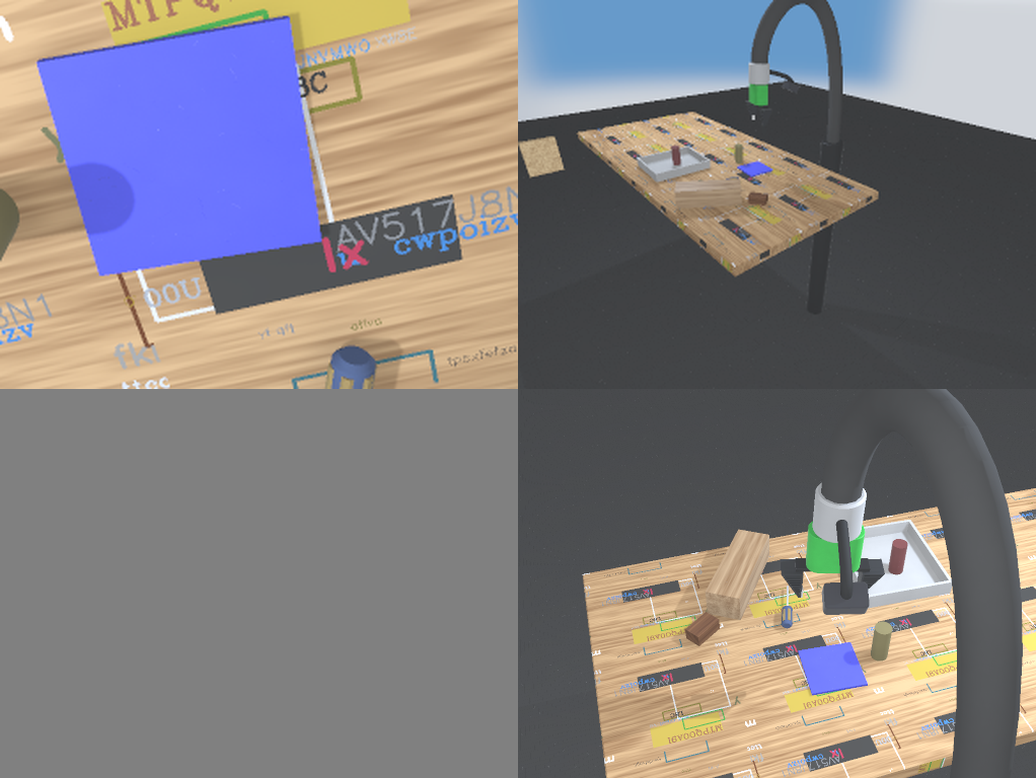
depth from camera for the tile at 186,146
Measure in cm. Number only. 27.1
Please tell me the depth of the point at 87,265 as seen from the camera. Measure in cm. Number only. 29.7
What's the distance between the tile at 186,146 and the point at 87,265 in cm? Number only. 6.8
Please determine how far apart the point at 131,297 and the point at 310,99 are. Measure in cm. Number only. 11.0
